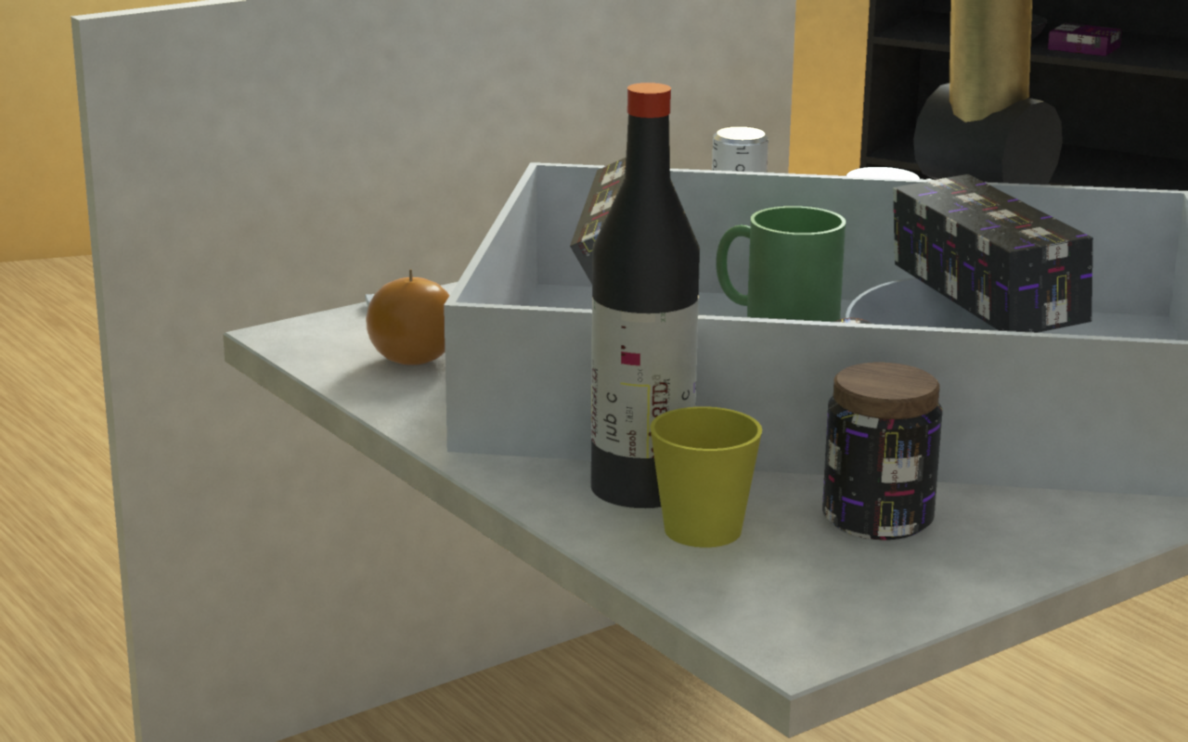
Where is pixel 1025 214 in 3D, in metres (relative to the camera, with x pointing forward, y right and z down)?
(1.615, 0.350, -0.127)

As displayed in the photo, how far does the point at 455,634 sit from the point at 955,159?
879 millimetres

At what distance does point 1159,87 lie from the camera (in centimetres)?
311.7

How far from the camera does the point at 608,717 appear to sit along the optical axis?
232.0cm

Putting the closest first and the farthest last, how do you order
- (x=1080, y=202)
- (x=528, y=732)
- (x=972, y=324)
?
(x=972, y=324), (x=1080, y=202), (x=528, y=732)

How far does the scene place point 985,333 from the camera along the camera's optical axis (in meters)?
1.442

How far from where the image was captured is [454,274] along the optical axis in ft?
7.266

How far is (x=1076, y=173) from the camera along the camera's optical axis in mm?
3056

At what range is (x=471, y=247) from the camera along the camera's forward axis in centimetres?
221.7

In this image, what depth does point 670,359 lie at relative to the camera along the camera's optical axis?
1.404 m

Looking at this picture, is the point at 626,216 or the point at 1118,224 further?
the point at 1118,224

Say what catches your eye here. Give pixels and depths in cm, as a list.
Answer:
- mug [789, 264]: 169.9 cm
- bottle [641, 310]: 138.6 cm

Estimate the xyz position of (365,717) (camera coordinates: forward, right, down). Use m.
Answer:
(2.316, -0.266, 0.403)

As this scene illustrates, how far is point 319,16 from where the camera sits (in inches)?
79.45

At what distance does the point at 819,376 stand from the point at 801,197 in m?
0.394

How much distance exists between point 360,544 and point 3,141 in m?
1.852

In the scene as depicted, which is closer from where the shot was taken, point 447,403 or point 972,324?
point 447,403

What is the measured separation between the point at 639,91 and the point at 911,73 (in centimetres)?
198.8
